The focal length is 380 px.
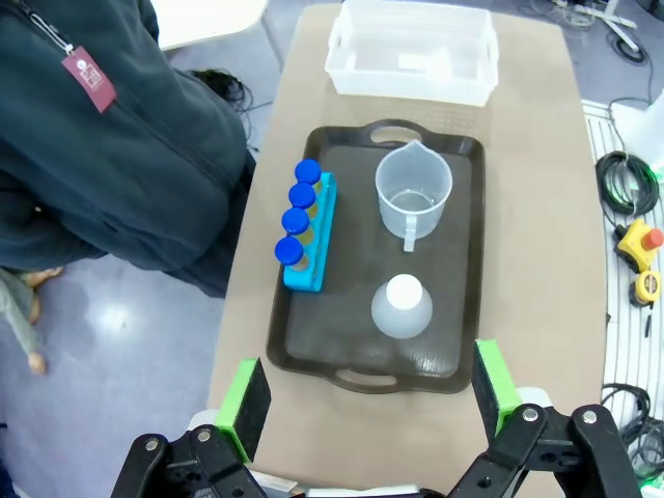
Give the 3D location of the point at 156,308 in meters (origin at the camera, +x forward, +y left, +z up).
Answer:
(1.591, 0.818, -0.247)

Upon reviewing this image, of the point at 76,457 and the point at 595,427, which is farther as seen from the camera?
the point at 76,457

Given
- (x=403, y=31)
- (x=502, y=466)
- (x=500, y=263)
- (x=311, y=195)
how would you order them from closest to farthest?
1. (x=502, y=466)
2. (x=311, y=195)
3. (x=500, y=263)
4. (x=403, y=31)

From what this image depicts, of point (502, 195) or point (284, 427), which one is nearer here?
point (284, 427)

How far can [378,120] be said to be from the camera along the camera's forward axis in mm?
581

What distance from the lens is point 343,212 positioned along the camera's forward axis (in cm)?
57.9

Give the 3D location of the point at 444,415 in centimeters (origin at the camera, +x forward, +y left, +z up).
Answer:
(47.7, -15.3, -22.3)

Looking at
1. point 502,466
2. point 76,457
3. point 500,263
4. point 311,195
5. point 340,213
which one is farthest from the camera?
point 76,457

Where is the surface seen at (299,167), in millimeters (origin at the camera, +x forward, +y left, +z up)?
(484, 46, 114)

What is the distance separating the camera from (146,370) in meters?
1.514

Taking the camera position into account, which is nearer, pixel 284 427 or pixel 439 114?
pixel 284 427

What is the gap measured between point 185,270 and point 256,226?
225 mm

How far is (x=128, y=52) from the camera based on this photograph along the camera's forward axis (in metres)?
0.384

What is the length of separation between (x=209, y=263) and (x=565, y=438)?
71.7cm

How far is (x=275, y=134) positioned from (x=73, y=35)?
0.399 m

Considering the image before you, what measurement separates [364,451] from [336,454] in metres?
0.040

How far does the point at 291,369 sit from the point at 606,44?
8.126 feet

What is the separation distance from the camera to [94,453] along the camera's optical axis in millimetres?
1428

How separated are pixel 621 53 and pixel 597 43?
0.602 feet

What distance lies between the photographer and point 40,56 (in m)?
0.269

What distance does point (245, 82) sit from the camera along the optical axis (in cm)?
186.3

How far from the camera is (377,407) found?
495mm

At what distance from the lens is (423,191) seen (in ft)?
1.840
